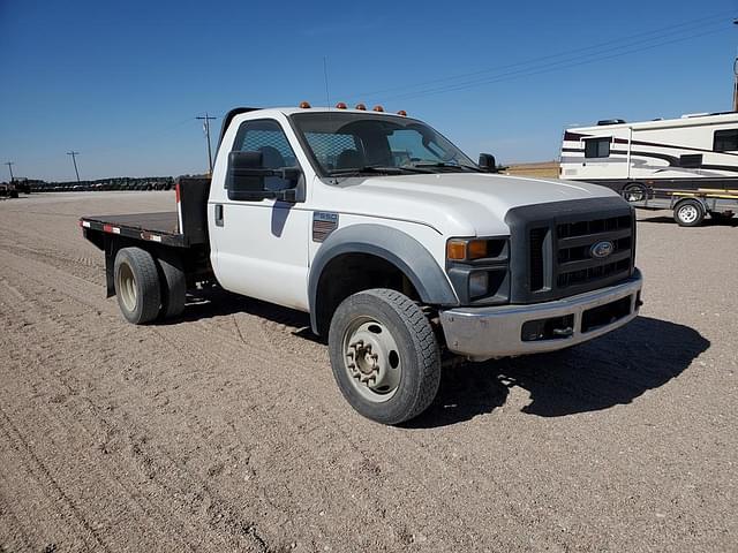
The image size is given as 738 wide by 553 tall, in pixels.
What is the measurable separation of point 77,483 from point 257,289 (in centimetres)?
215

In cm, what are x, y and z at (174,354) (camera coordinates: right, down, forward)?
(-177, 71, 509)

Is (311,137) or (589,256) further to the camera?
(311,137)

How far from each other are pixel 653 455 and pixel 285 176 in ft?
9.96

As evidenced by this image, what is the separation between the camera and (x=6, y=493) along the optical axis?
9.55 feet

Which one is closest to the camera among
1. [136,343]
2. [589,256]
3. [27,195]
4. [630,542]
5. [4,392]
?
[630,542]

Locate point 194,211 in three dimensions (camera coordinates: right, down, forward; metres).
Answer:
(-1.64, -0.61, 5.24)

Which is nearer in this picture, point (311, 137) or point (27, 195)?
point (311, 137)

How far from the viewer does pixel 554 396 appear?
411cm

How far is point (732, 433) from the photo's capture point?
350 cm

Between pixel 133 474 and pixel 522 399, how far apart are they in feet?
8.67

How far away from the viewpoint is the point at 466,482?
9.89ft

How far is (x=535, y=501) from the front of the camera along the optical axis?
2838mm

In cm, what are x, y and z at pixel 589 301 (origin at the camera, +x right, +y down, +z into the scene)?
(135, 15, 341)

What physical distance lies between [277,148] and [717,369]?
13.3 ft

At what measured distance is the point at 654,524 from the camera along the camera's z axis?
263 cm

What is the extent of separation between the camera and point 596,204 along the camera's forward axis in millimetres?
3703

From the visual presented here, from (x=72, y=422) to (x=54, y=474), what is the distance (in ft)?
2.22

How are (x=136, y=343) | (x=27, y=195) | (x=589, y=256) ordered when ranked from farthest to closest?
1. (x=27, y=195)
2. (x=136, y=343)
3. (x=589, y=256)

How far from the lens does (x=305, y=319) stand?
6.14 meters

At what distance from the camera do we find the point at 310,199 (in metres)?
4.14

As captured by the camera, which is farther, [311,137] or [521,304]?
[311,137]

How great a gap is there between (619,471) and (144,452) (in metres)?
2.75
